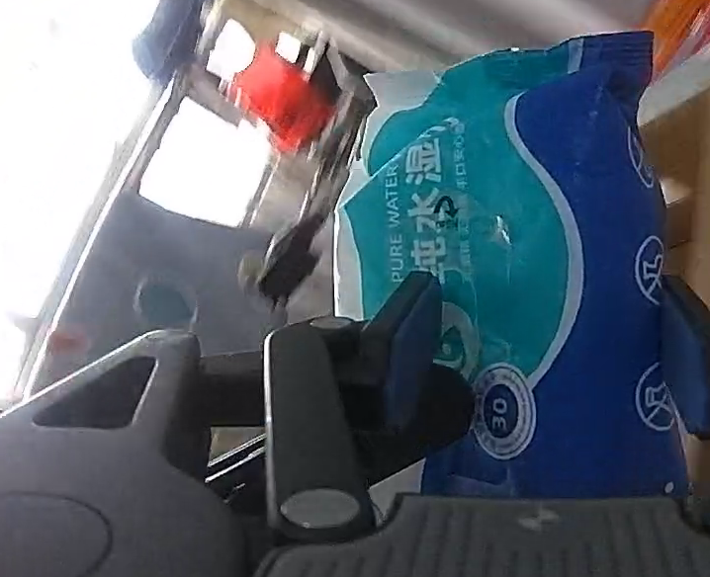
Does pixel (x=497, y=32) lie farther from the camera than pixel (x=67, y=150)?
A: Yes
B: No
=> B: No
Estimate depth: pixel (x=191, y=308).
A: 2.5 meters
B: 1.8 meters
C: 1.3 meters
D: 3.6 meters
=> A: 2.5 meters
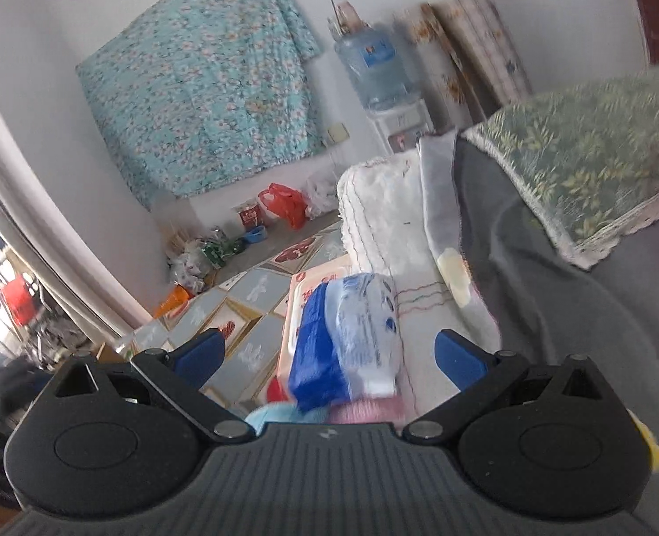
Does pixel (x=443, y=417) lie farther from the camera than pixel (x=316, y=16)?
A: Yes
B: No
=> B: No
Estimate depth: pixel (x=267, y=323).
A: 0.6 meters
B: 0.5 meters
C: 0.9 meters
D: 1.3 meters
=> B: 0.5 meters
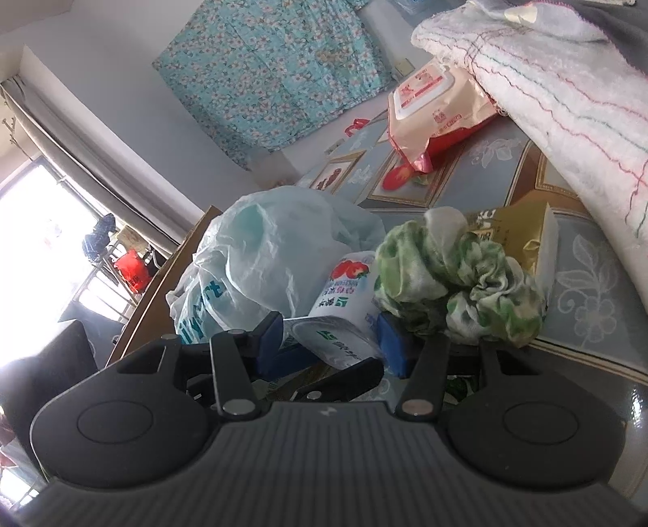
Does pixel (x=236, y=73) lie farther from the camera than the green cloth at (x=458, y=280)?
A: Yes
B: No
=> A: Yes
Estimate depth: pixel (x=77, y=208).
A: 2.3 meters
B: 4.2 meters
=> A: 2.3 meters
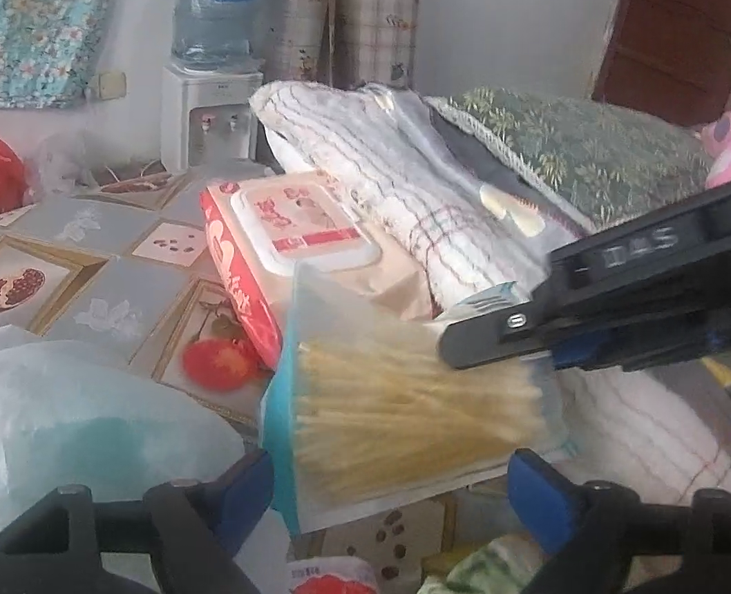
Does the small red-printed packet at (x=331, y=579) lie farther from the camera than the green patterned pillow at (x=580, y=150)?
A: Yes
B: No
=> B: No
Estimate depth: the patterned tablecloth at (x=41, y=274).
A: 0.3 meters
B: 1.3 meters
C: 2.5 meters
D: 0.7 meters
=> A: 0.3 meters
